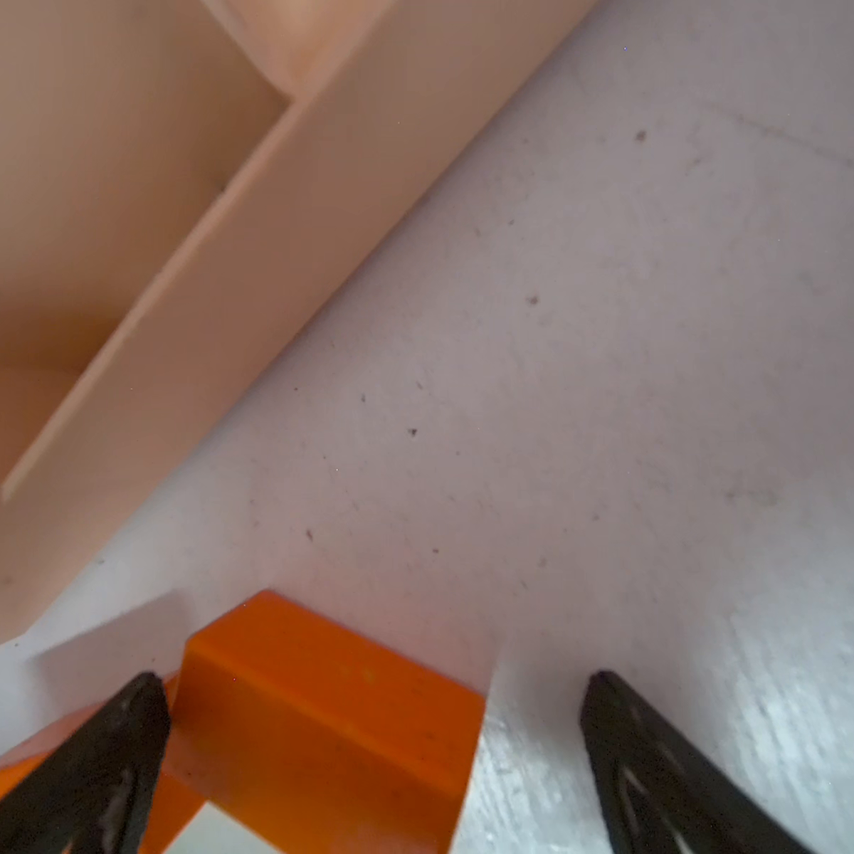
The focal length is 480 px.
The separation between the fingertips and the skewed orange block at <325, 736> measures 1.3 cm.
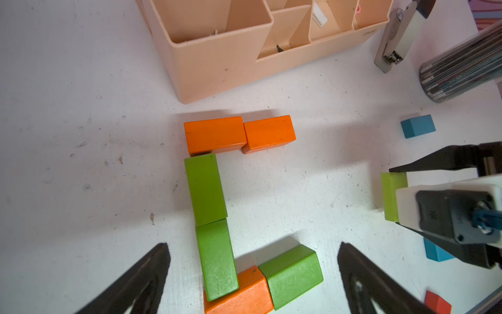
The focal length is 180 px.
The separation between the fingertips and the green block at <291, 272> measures 10.7 cm.
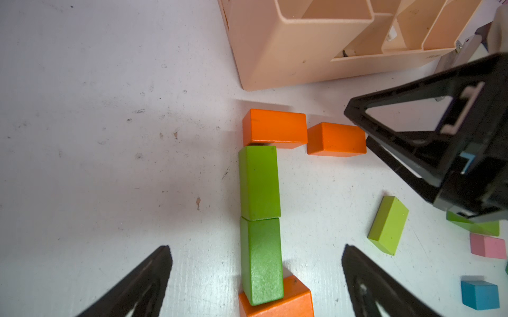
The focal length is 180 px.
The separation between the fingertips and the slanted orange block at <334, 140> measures 14.0 cm.
